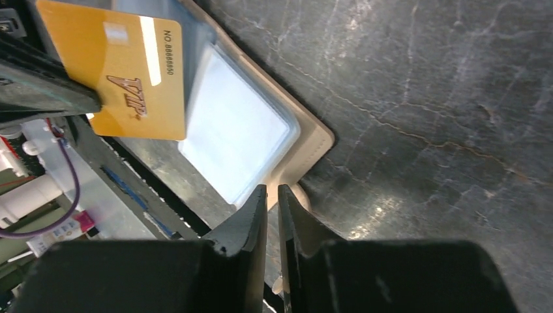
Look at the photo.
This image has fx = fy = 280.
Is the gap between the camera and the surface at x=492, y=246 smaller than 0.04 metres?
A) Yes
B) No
B
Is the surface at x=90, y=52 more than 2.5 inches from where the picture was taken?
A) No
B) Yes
B
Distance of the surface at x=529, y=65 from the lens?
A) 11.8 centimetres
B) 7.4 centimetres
B
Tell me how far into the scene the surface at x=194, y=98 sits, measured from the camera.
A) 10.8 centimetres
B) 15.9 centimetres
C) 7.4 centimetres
B
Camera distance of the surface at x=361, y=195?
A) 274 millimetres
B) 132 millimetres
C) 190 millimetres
B
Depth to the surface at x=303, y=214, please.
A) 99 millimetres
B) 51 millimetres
A
